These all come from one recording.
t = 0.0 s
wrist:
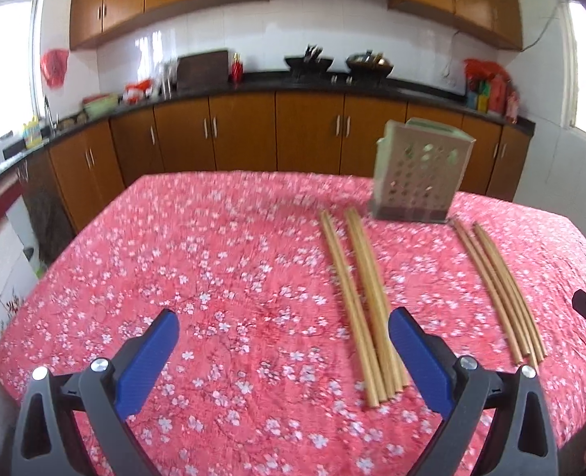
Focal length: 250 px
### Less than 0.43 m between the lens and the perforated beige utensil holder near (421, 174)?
Yes

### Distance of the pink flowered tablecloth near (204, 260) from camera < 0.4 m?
Yes

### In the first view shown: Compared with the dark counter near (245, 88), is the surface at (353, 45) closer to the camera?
No

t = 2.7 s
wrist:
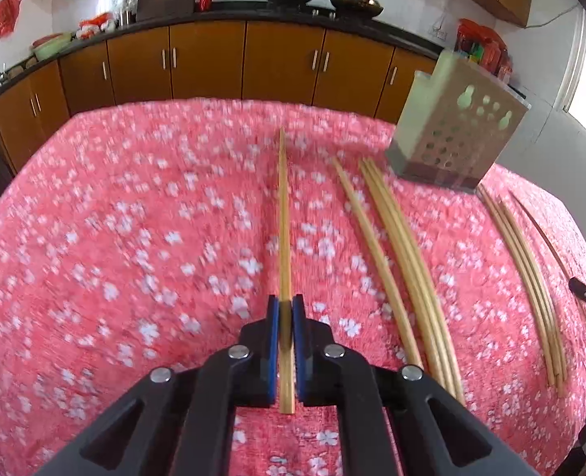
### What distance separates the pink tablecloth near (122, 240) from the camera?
0.148 m

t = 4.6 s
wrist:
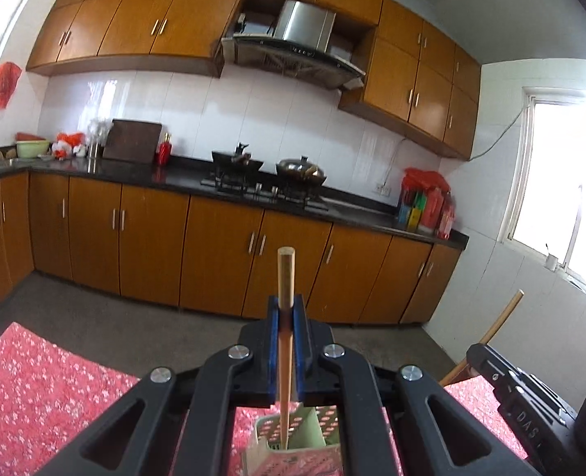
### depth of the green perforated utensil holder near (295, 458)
0.169 m

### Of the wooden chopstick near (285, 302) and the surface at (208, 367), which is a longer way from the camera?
The wooden chopstick near (285, 302)

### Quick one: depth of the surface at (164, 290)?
1.306 m

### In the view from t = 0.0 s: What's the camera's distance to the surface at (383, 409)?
0.150 m

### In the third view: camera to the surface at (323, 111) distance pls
1.704 m

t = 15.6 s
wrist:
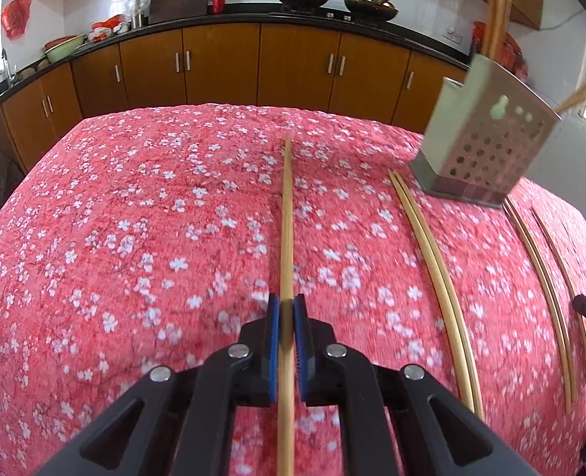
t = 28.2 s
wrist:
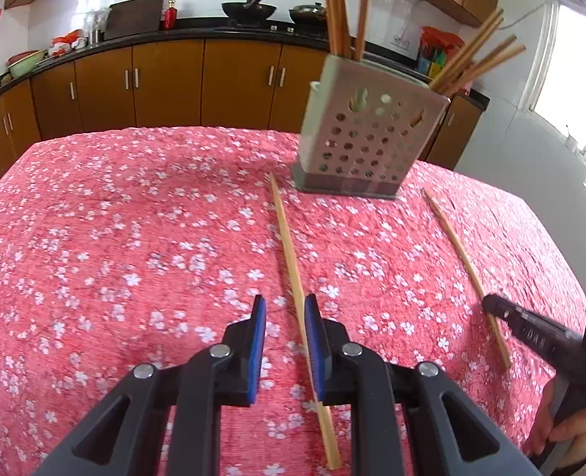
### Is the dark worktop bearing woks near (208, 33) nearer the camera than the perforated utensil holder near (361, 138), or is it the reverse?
The perforated utensil holder

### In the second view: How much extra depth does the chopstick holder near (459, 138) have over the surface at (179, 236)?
0.044 m

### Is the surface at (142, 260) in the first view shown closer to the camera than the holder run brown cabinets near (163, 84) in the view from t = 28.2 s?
Yes

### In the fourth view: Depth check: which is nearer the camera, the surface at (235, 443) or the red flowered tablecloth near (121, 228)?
The surface at (235, 443)

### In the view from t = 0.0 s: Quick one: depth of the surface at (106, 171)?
1.331 m

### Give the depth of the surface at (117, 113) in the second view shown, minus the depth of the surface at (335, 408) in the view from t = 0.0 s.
0.113 m

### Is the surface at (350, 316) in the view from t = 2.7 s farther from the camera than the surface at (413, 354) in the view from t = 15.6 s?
Yes

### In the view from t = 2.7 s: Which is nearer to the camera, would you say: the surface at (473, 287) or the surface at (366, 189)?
The surface at (473, 287)

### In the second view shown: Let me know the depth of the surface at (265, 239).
0.168 m

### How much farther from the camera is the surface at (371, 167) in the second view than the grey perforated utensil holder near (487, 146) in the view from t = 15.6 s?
0.074 m

